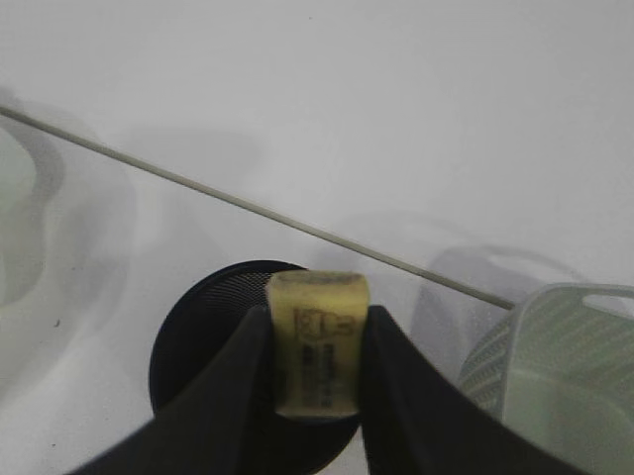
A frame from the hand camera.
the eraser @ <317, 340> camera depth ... 10.7 centimetres
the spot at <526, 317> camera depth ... 26.0 centimetres
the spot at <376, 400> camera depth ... 9.2 centimetres
